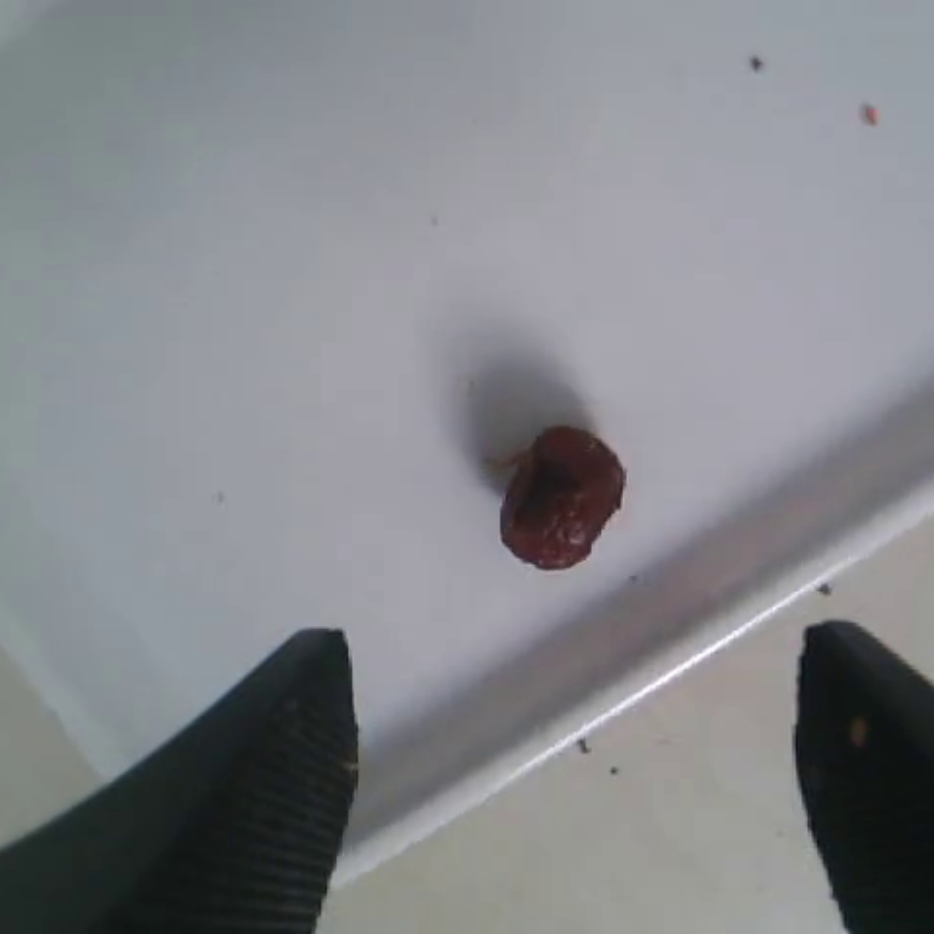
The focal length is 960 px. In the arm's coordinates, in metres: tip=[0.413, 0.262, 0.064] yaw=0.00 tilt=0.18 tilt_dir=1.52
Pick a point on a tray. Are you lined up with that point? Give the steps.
Tray: pixel (290, 257)
Spot straight below the gripper: (566, 554)
Gap right in the picture ≈ -0.055 m
Gap up in the picture ≈ 0.053 m
Picture right, in the arm's axes = (cos(yaw), sin(yaw)) = (cos(0.00), sin(0.00)) = (1.000, 0.000)
Picture up, in the arm's axes = (-sin(yaw), cos(yaw)) = (0.000, 1.000)
Move = gap right × picture right + gap up × picture up = -0.055 × (1.000, 0.000) + 0.053 × (0.000, 1.000) = (-0.055, 0.053) m
Target = tip + move = (0.413, 0.262) + (-0.055, 0.053) = (0.358, 0.315) m
Distance to move = √((-0.055)² + 0.053²) = 0.076 m
Lined up (within 0.02 m)? 0.076 ≥ 0.02, so no
